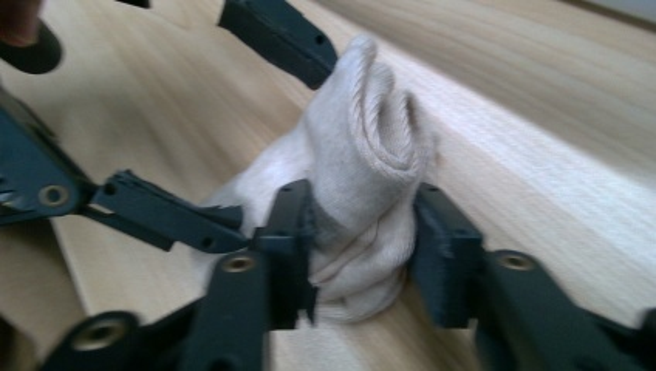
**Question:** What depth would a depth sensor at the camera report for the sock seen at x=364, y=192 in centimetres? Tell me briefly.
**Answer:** Estimated at 7.3 cm.

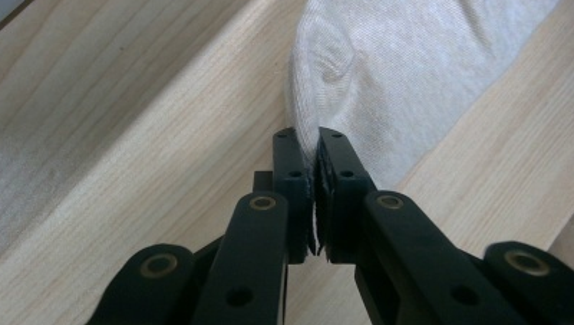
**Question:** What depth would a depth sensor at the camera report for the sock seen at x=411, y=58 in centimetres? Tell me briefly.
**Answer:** Estimated at 12.5 cm.

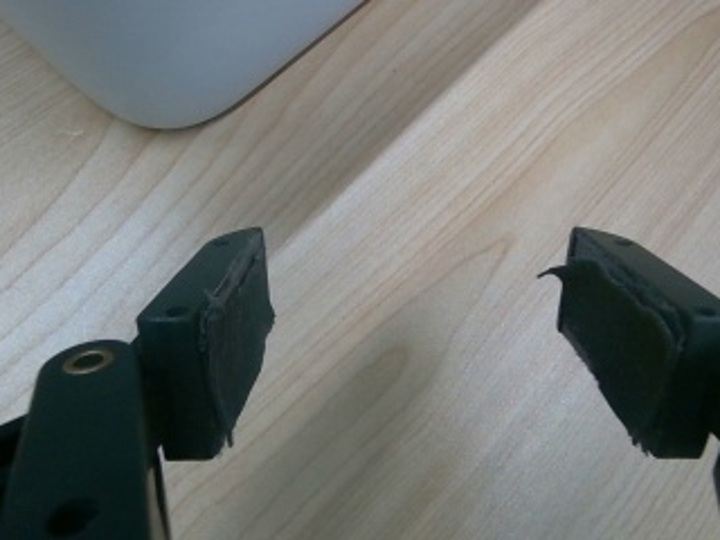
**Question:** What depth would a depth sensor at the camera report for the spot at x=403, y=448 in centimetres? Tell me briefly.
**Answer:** Estimated at 13.6 cm.

